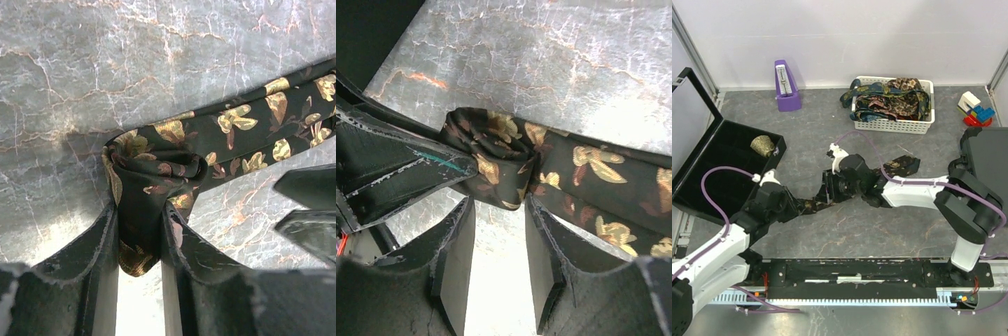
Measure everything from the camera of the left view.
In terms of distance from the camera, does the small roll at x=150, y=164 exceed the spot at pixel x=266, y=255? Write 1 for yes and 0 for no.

0

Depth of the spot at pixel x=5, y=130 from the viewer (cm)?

12.6 cm

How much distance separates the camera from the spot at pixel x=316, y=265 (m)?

0.332 m

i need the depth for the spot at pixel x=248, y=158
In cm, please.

21.2 cm

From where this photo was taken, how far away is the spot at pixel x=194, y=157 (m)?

0.156 m

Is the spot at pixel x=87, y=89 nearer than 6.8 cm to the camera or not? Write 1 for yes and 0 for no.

0

